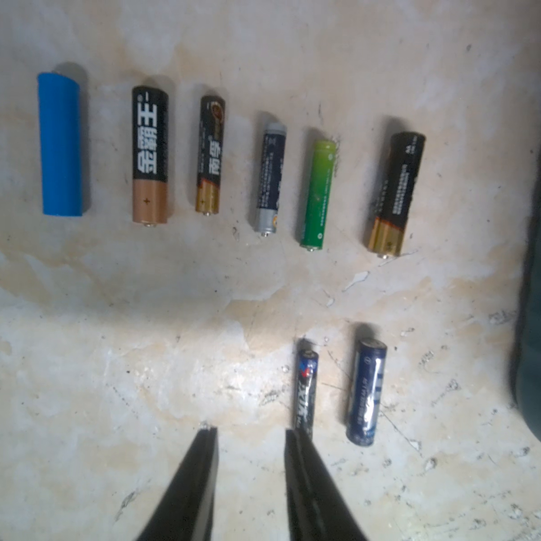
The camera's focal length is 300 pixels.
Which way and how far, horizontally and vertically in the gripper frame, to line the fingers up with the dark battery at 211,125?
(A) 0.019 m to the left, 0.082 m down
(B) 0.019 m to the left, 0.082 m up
B

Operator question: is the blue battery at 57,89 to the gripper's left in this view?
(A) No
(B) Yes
B

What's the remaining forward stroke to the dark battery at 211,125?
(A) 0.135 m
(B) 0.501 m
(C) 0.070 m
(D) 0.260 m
C

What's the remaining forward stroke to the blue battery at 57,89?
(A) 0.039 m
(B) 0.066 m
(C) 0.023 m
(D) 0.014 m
B

